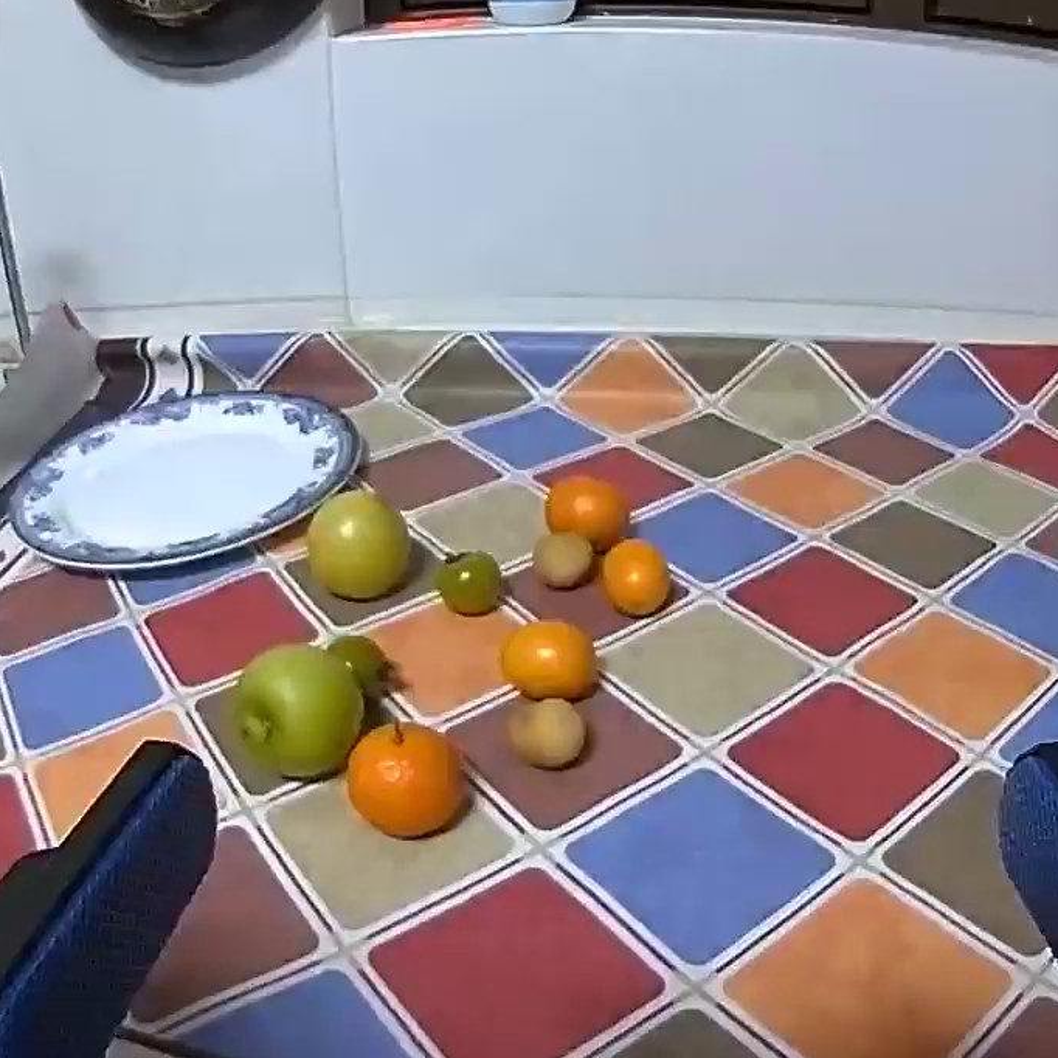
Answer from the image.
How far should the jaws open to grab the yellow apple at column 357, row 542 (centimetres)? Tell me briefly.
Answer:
Close to 5.1 cm.
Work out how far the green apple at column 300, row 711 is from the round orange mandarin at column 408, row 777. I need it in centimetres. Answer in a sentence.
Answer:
My estimate is 4.9 cm.
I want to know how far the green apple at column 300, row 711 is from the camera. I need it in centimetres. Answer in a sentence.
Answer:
Its depth is about 31.9 cm.
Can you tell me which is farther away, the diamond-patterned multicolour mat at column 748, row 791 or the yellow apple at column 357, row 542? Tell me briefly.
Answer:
the yellow apple
